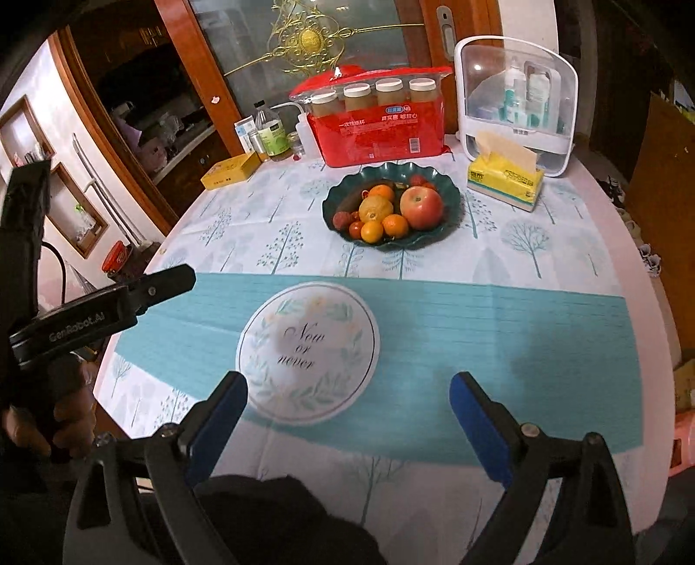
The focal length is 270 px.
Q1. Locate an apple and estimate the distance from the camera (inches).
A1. (420, 205), 14.2 inches

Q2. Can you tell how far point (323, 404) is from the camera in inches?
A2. 11.6

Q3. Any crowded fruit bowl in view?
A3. Yes

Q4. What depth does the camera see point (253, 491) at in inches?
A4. 9.3

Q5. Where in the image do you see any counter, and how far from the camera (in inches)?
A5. (521, 313), 11.5 inches

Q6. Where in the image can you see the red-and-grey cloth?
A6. No red-and-grey cloth in this image

